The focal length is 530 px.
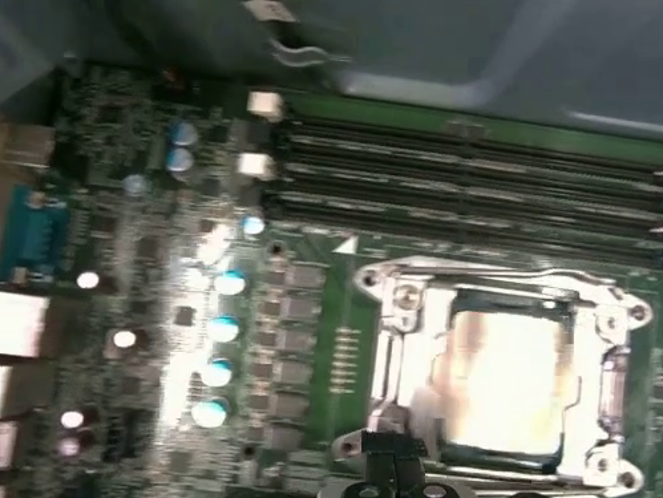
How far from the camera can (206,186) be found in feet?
0.603

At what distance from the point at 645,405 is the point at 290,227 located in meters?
0.137

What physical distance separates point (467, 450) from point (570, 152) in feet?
0.362

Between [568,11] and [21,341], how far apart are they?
168 millimetres

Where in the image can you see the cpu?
(502,380)

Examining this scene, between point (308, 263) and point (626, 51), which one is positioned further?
point (308, 263)

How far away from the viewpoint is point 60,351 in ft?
0.556

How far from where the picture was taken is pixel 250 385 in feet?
0.572

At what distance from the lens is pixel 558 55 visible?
146mm

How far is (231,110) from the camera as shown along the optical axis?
0.616ft

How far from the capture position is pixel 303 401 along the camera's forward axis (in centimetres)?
17.2

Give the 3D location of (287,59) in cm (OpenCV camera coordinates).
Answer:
(-1.4, -6.1, 17.1)

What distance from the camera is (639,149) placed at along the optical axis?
0.184 metres

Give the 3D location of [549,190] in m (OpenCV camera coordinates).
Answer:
(0.077, -0.021, 0.182)

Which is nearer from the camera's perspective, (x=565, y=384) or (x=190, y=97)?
(x=565, y=384)

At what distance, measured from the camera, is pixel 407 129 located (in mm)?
185

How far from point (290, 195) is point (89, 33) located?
78 mm
